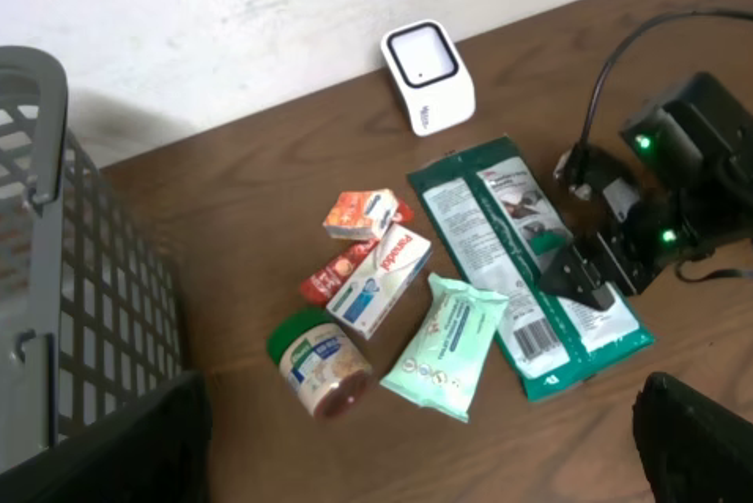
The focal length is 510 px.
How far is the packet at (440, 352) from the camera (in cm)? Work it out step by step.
Physical span ≈ 12.5 cm
Edge pixels: (422, 405), (465, 282)
Apparent span = √((465 - 422)² + (405 - 282)²) = 130 px
Depth = focal length · physical span / apparent span = 510 · 12.5 / 130 = 49.0 cm
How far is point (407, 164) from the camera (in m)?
0.646
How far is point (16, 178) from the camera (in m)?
0.445
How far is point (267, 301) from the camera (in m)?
0.559
